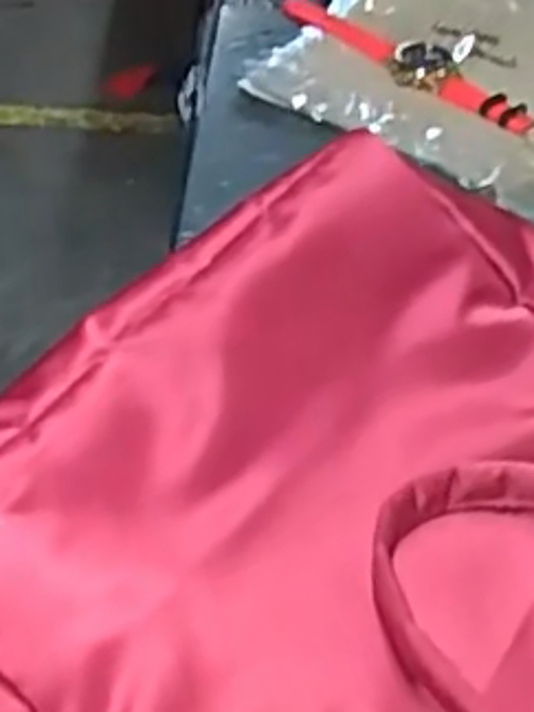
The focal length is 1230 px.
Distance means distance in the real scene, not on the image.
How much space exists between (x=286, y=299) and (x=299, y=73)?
44.0 cm

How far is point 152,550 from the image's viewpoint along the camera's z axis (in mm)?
511

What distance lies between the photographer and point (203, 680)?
18.77 inches

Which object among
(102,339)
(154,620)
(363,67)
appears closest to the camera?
(154,620)

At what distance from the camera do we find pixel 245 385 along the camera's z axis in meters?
0.56

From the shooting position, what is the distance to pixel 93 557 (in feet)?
1.63

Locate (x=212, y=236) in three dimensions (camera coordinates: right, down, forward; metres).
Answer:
(-0.026, -0.056, 0.581)

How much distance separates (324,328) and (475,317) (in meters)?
0.08

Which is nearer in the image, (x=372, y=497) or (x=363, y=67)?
(x=372, y=497)

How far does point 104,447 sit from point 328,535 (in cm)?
10.6

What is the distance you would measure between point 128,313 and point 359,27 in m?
0.55

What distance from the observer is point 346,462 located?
56.3 centimetres

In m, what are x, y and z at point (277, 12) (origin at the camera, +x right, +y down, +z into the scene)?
(0.009, -0.296, 1.064)

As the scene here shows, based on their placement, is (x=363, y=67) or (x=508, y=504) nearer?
(x=508, y=504)

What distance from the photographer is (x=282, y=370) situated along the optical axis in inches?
22.50

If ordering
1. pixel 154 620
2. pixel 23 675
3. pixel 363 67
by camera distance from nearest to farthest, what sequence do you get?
pixel 23 675
pixel 154 620
pixel 363 67

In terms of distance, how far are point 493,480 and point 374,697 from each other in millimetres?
118

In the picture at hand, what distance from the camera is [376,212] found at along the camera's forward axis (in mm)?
601

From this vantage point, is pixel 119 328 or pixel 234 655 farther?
pixel 119 328

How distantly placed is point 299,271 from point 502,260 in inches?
4.48

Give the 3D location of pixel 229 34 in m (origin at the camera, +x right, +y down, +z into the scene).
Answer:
(-0.033, -0.279, 1.073)

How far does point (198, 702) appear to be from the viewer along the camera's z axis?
46.6 centimetres

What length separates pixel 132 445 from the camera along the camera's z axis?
530 mm
